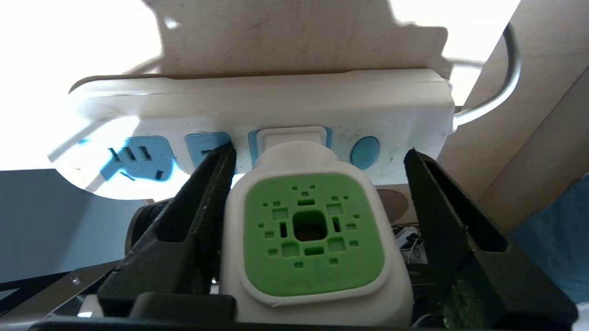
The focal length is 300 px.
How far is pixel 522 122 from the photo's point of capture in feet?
3.668

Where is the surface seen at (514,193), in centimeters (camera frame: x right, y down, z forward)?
(97.4, 11.2, 130.1)

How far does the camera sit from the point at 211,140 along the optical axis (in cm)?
13.9

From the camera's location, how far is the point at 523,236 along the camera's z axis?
1.152 meters

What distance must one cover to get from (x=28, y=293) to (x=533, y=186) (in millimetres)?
1562

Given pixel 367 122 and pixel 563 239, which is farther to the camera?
pixel 563 239

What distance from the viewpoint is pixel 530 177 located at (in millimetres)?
1219

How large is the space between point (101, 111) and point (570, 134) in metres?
1.425

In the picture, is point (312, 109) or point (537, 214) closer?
point (312, 109)

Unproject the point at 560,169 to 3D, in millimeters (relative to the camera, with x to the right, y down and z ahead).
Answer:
(1003, 6, 1107)

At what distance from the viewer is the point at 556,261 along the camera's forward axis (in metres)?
1.038

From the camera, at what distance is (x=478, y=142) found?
46.79 inches

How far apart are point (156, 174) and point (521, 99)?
1259mm

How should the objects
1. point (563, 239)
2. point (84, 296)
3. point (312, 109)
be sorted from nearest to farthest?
point (312, 109), point (84, 296), point (563, 239)

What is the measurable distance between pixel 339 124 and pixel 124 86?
102 millimetres

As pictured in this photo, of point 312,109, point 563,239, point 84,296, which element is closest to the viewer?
point 312,109

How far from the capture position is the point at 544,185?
1.171 m

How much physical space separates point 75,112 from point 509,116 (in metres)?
1.317

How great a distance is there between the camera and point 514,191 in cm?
130.1

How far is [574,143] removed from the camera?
1.052m

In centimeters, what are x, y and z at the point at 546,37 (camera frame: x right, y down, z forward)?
(73.6, -38.4, 85.5)

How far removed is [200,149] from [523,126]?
1.371 m
